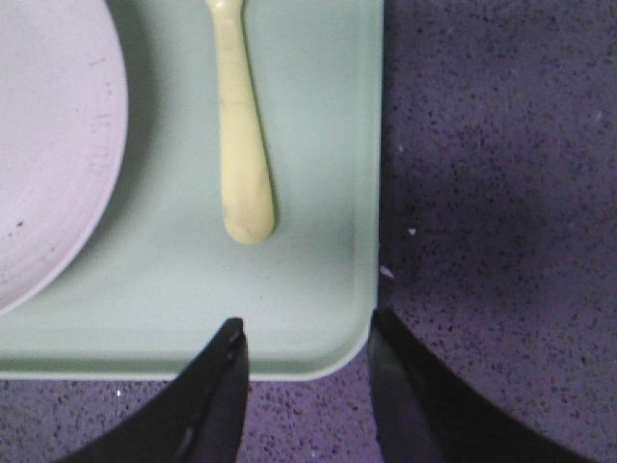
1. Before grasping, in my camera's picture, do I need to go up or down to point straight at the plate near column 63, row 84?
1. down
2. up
2.
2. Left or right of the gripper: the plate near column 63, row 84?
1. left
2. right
1.
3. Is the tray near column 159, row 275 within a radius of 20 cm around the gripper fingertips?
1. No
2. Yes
2.
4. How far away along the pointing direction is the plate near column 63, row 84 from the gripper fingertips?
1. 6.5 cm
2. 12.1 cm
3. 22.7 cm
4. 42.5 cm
2.
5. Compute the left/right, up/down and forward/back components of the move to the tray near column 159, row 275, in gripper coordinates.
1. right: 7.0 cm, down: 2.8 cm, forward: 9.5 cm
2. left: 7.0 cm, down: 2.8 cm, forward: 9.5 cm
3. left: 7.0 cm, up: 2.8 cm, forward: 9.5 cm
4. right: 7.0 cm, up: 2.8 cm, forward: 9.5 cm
2.
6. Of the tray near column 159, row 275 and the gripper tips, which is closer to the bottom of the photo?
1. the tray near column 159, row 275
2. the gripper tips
2.
